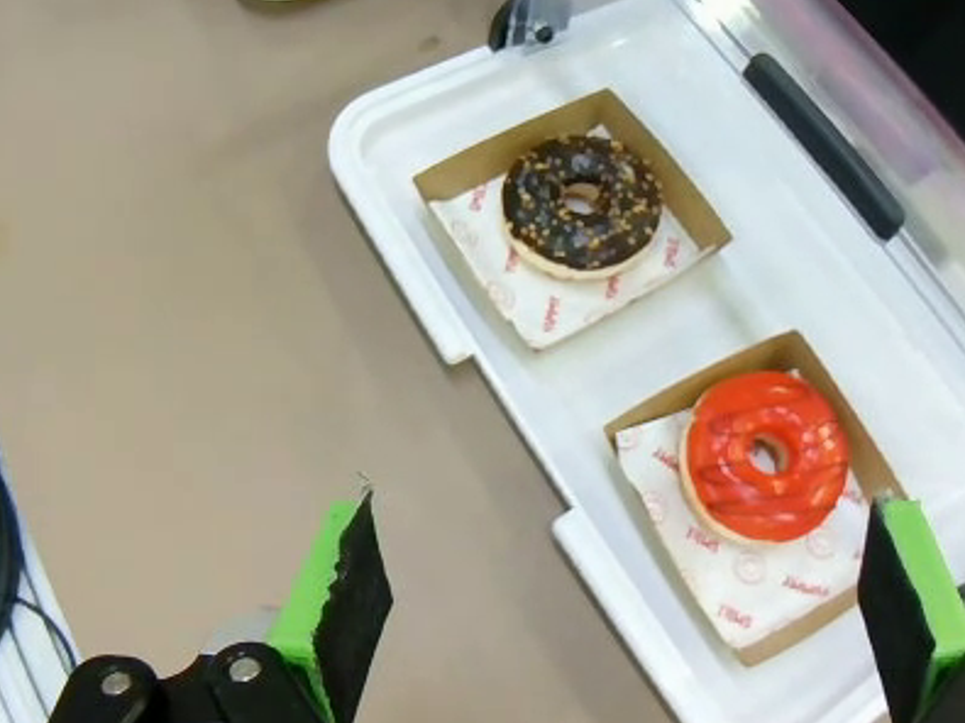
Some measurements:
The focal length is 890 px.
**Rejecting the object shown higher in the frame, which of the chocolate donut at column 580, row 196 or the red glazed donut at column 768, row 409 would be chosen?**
The red glazed donut.

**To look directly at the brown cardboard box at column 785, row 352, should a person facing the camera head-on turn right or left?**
Left.

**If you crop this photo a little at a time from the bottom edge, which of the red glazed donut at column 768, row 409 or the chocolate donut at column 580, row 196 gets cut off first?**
The red glazed donut.

